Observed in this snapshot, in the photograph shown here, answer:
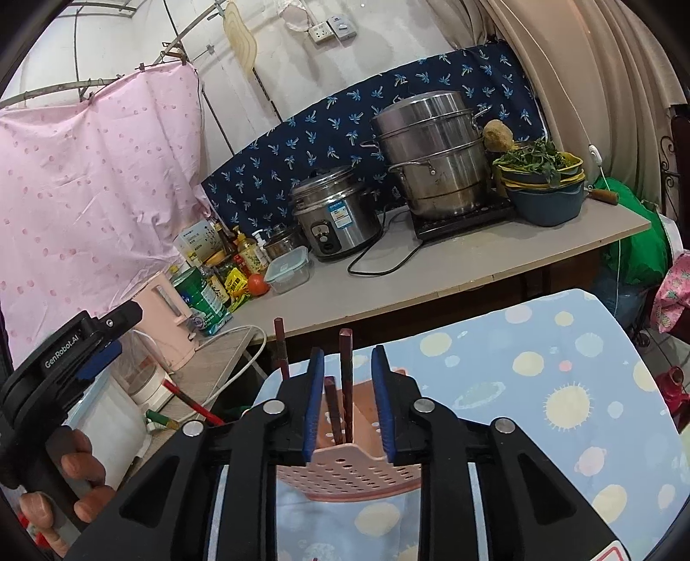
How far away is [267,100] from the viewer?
3.013 ft

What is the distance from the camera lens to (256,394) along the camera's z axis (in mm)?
739

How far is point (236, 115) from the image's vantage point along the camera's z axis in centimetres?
96.3

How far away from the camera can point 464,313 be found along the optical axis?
1.849ft

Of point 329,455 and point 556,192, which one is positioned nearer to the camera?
point 329,455

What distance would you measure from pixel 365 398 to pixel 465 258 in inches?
16.66

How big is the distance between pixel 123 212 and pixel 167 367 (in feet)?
1.881

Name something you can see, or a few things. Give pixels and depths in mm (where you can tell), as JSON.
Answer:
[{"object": "dark brown chopstick", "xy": [345, 367]}, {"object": "pink perforated utensil holder", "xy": [345, 475], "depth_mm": 213}, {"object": "cloth-covered table", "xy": [561, 367], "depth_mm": 262}]

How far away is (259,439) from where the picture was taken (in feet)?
0.197

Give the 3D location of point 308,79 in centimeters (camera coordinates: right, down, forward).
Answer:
(-15.9, -88.1, 85.3)

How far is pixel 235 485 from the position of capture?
45mm

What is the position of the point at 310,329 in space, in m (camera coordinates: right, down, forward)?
(-0.082, 0.087, 0.591)

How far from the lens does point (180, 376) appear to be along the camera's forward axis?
578 millimetres

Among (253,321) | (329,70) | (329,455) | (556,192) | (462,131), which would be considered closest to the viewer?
(329,455)

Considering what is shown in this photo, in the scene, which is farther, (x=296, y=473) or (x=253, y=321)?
(x=253, y=321)

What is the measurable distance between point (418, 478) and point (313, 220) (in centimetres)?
71.1

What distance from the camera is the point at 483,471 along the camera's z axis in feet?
0.189

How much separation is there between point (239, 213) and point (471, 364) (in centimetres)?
114.0
